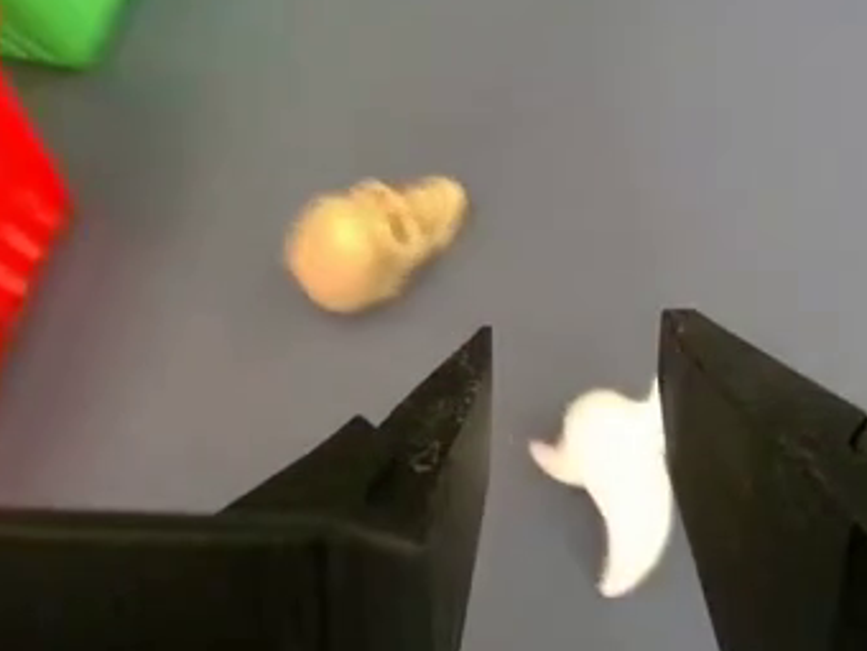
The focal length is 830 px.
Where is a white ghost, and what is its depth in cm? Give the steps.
Location: (605, 458)
Opposite edges: (591, 392), (618, 595)
Apparent span = √((618 − 591)² + (595 − 392)²) = 205 px
Physical span ≈ 3.5 cm
Depth = focal length × physical span ÷ apparent span = 830 × 3.5 ÷ 205 = 14.2 cm
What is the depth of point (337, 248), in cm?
14.9
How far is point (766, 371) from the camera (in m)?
0.084
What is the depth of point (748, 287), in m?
0.166
